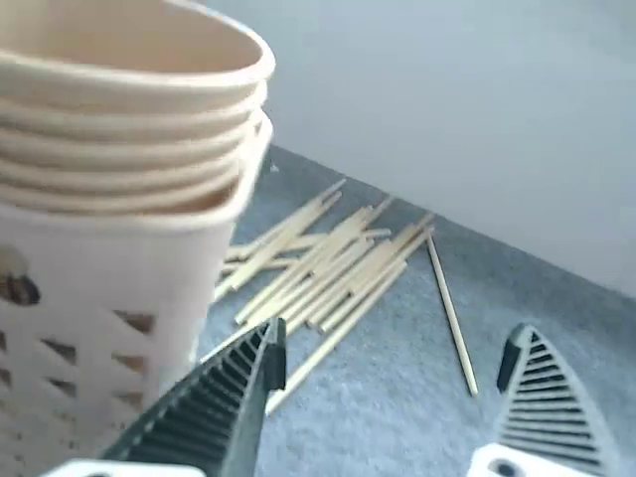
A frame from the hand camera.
Question: In this picture, how far from the camera is the spot at x=528, y=237? (Unit: inches)
Answer: 18.7

Question: In this picture, how far from the camera is the spot at x=341, y=452? (Unit: inches)
Answer: 9.2

Question: In this picture, how far from the camera is the spot at x=397, y=326? (Unit: inches)
Answer: 12.5

Question: In this picture, how far from the camera is the spot at x=308, y=415? (Unit: inches)
Answer: 9.5

